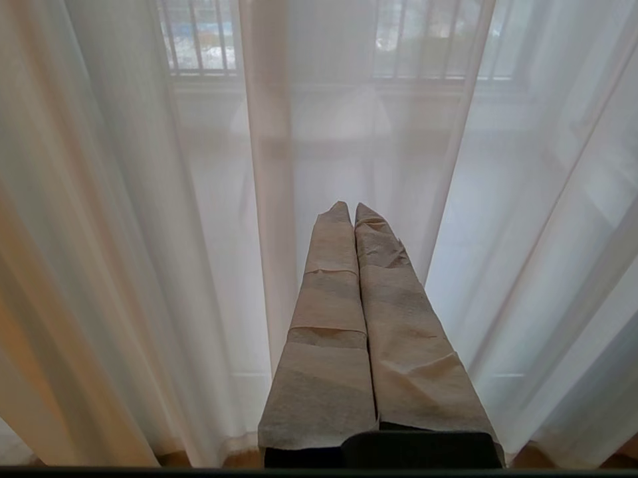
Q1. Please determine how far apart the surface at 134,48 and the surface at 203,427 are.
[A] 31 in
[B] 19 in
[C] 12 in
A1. [A] 31 in

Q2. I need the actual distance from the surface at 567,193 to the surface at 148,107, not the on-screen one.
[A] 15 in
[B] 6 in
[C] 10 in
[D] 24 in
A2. [D] 24 in

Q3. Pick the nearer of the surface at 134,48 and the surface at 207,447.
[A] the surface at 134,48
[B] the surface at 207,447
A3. [A] the surface at 134,48

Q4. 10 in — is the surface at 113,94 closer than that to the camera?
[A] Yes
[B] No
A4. [B] No

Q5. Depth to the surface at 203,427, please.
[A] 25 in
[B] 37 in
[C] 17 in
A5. [B] 37 in

